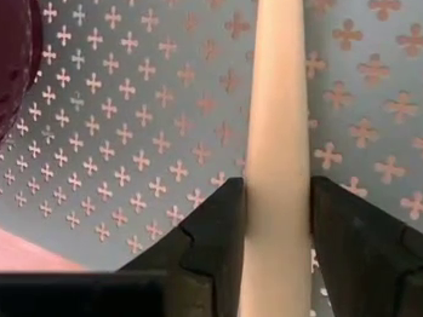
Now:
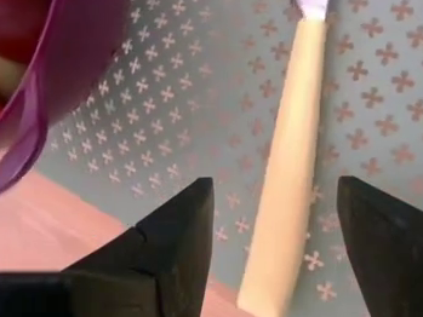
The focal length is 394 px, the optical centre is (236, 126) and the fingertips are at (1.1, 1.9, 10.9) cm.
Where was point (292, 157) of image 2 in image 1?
[279, 157]
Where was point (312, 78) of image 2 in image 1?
[289, 46]
